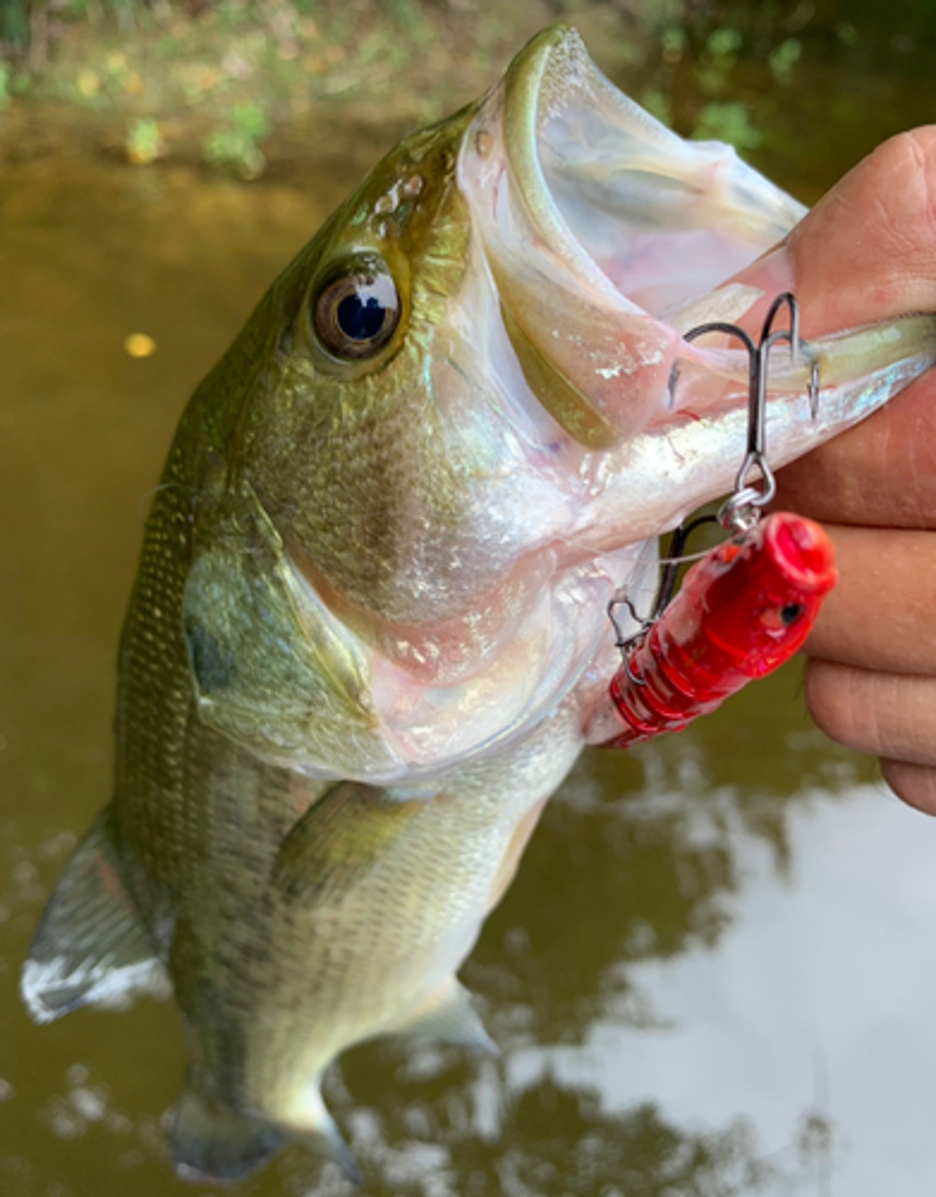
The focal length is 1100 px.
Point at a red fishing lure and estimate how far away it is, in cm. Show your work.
Location: (721, 630)
Edge pixels: (590, 743), (824, 532)
Size in pixels = sqrt((824 - 590)**2 + (743 - 532)**2) = 315 px
Real size ~ 4.6 cm
Depth = focal length * real size / size in pixels = 1100 * 4.6 / 315 = 16.1 cm
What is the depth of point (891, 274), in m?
0.17
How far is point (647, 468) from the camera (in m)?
0.18
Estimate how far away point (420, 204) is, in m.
0.18
